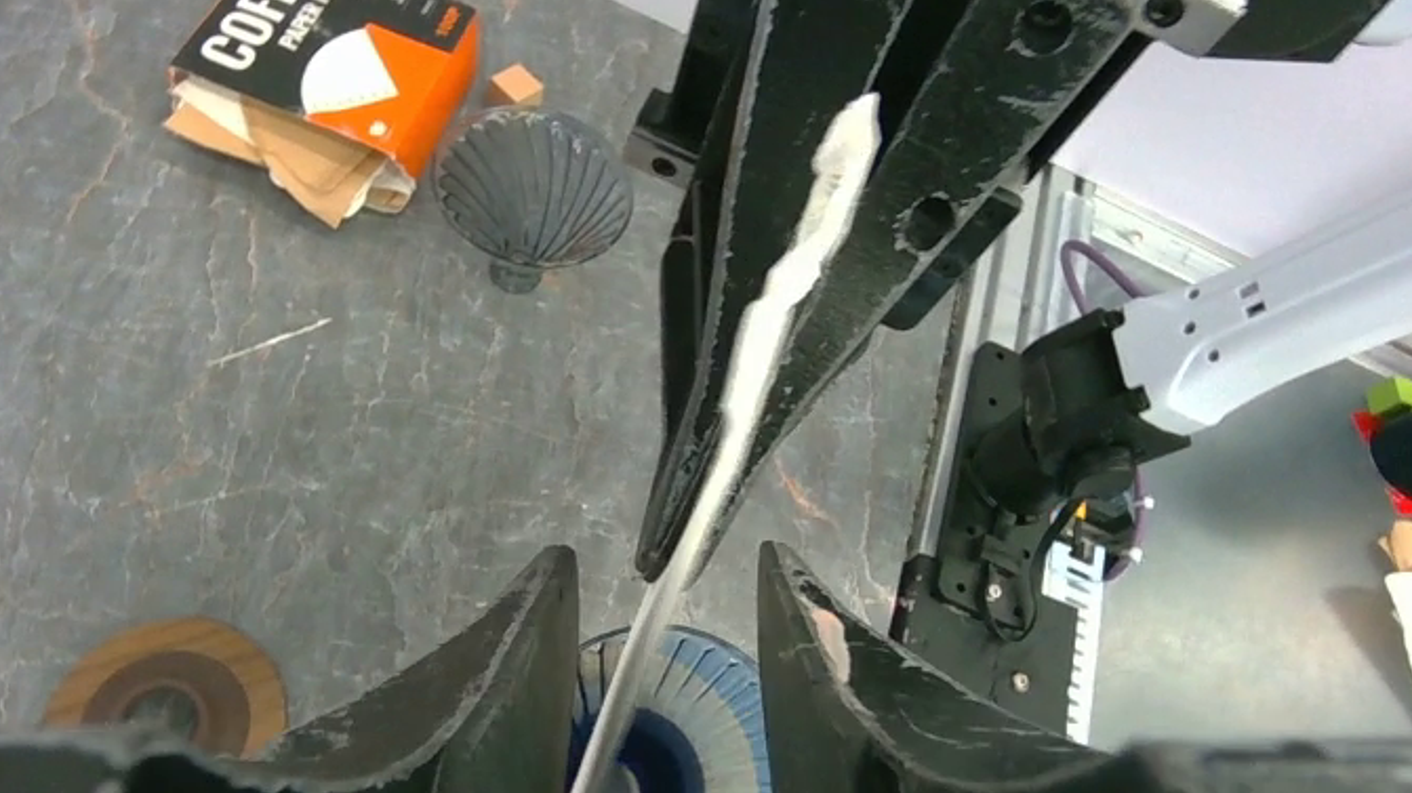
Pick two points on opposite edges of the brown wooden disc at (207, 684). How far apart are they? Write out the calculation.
Physical span ≈ 9.0 cm
Edge pixels: (79, 663), (284, 698)
Span in the image = √((284 − 79)² + (698 − 663)²) = 208 px
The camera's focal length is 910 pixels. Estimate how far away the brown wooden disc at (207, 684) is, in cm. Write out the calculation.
Distance = focal length × physical span / span in the image = 910 × 9.0 / 208 = 39.4 cm
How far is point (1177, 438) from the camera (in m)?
0.461
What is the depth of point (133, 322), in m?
0.486
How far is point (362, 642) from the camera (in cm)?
45.4
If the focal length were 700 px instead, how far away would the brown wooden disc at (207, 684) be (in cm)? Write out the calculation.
Distance = focal length × physical span / span in the image = 700 × 9.0 / 208 = 30.3 cm
